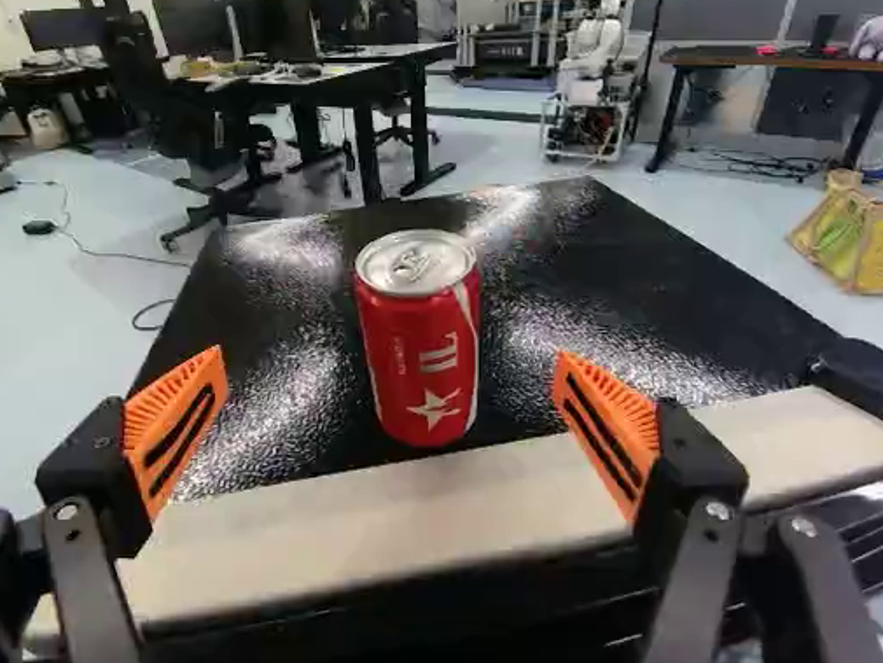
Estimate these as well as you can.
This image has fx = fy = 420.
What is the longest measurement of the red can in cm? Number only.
11.4
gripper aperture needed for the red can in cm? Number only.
5.3
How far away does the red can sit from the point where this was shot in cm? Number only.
18.3
